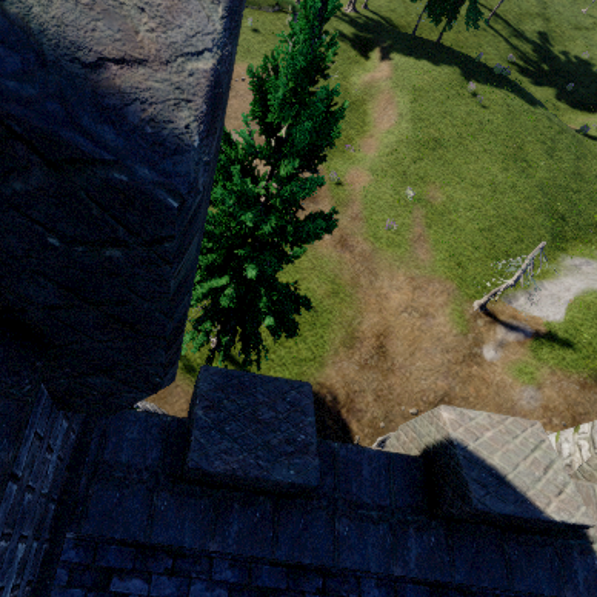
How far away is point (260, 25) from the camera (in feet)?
107

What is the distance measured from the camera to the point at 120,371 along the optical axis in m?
1.70

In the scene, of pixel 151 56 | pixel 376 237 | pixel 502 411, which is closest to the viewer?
pixel 151 56

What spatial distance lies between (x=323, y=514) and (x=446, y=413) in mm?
1918

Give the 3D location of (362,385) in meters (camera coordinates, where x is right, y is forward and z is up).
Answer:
(2.41, 20.26, -3.40)

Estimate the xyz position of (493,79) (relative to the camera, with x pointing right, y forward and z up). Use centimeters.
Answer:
(1249, 3304, 1443)

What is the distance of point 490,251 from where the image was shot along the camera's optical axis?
25.4 meters

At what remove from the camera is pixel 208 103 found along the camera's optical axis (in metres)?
0.99

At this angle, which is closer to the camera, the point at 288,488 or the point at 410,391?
the point at 288,488

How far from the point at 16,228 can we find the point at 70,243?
111mm

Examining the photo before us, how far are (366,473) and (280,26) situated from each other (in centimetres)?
3405

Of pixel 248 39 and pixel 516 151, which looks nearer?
pixel 516 151

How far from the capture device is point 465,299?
910 inches

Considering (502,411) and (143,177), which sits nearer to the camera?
(143,177)

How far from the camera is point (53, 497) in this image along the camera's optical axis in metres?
2.54

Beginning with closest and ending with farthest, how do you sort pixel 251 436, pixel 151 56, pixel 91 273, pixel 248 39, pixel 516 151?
1. pixel 151 56
2. pixel 91 273
3. pixel 251 436
4. pixel 516 151
5. pixel 248 39

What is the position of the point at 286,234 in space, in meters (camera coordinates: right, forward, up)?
(-0.32, 11.07, 1.47)

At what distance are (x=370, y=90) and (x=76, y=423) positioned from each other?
3239 centimetres

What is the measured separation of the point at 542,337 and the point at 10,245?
23510 mm

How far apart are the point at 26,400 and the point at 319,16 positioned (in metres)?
7.90

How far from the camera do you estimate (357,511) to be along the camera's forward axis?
6017mm

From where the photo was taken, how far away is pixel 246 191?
9669mm

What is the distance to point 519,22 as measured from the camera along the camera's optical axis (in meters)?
42.2
